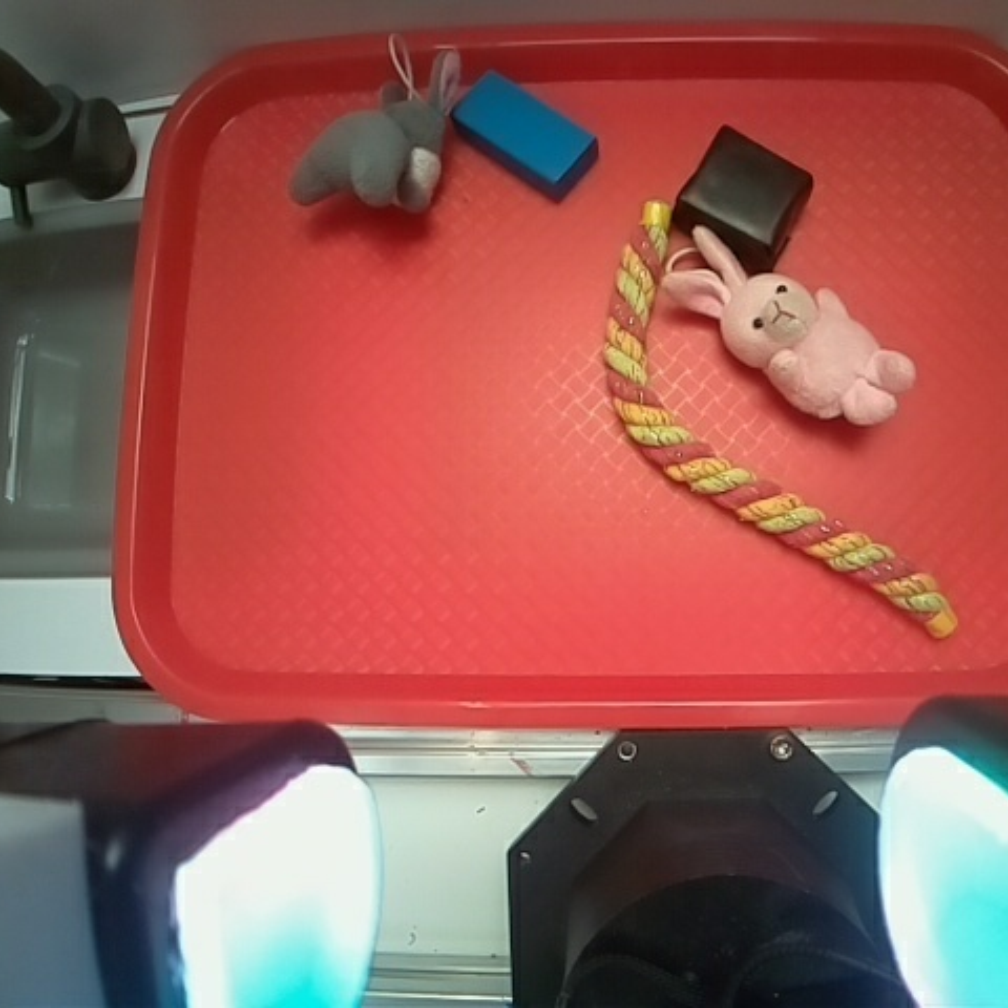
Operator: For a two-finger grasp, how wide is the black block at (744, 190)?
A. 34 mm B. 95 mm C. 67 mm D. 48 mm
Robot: D
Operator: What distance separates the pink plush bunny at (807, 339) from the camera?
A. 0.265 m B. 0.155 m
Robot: A
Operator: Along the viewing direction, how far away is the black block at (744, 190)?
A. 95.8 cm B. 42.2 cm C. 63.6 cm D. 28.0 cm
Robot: D
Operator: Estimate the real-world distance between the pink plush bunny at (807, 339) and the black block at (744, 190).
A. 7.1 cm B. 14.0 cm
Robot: A
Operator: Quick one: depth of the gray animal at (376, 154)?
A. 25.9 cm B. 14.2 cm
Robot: A
